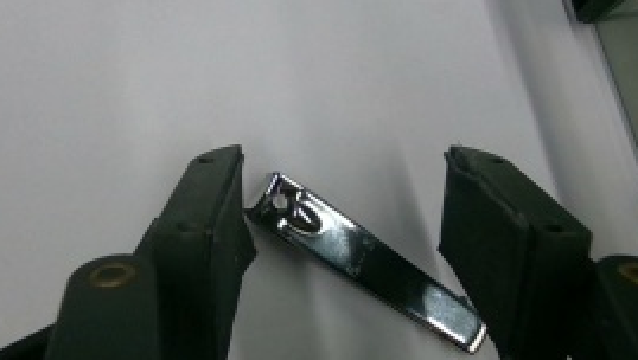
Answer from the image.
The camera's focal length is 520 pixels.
- Relative to the camera, is the spot at pixel (563,221) nearer than the spot at pixel (506,119)?
- Yes
- distance camera the spot at pixel (553,145)
- 124 mm
- In this picture, how far from the camera is the shiny metal nail clipper @ (373,273)?
- 106 mm
- Report the point-to-point distance between the spot at pixel (553,145) and the shiny metal nail clipper @ (373,273).
- 55 mm
- What's the distance between the spot at pixel (283,238) and the spot at pixel (319,166)?
- 21 mm
- Distance of the spot at pixel (506,119) relative to the spot at pixel (563,221)?
- 63 mm
- Tell me how far into the scene the spot at pixel (138,136) sits, measured from the camera.
- 117 mm
